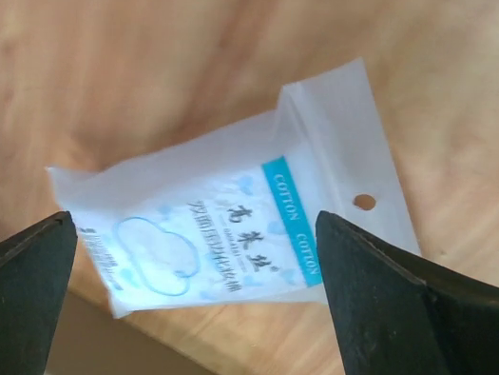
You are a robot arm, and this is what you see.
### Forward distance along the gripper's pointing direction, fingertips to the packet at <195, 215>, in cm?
2.3 centimetres more.

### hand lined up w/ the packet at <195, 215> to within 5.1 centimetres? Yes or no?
Yes

